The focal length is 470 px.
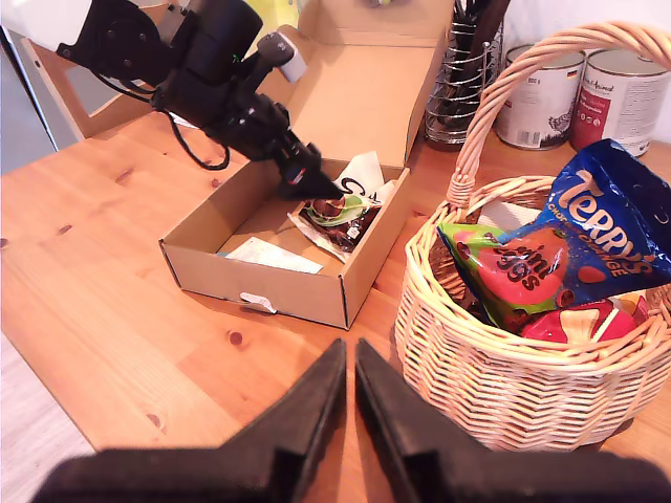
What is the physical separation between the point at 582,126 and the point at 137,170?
639 mm

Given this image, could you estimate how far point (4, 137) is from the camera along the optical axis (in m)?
1.66

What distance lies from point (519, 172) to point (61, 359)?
1.869 feet

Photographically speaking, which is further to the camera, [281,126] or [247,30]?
[281,126]

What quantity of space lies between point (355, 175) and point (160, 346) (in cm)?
27.9

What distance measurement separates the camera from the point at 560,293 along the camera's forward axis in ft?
1.02

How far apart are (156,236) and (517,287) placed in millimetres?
439

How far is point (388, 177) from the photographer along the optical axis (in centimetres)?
55.9

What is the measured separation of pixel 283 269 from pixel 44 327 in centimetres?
26.3

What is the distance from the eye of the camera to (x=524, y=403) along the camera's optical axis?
0.895 ft

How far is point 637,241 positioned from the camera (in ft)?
0.87

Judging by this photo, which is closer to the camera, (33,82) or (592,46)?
(592,46)

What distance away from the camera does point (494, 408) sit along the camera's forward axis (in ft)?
0.94

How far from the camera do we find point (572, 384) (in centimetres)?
26.1

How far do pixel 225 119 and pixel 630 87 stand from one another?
0.48 m

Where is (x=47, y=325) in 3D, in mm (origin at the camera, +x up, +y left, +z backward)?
(-72, 297, -481)

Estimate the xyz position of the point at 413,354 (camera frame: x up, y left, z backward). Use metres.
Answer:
(-0.069, -0.049, -0.325)

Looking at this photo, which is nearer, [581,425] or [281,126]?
[581,425]

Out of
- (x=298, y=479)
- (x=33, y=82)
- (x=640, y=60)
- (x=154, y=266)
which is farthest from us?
(x=33, y=82)

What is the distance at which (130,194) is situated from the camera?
672mm

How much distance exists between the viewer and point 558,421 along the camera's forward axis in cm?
27.7

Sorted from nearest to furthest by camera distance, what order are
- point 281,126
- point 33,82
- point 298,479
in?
point 298,479 → point 281,126 → point 33,82

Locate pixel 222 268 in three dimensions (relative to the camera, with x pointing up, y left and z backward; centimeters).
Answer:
(-1.4, 11.3, -44.7)
